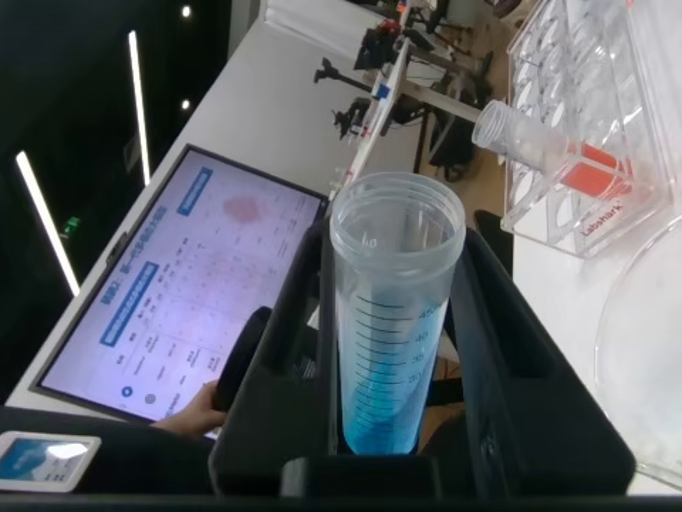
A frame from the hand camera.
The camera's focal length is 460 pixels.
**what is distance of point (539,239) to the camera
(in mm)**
It's roughly 422 millimetres from the lens.

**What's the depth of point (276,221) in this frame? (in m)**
Roughly 3.284 metres.

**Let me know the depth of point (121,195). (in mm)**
4725 millimetres or so.

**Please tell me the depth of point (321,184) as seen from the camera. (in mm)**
3769 millimetres from the camera.

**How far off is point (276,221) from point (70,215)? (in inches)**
My estimate is 87.0 inches.

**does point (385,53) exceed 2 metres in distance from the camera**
yes

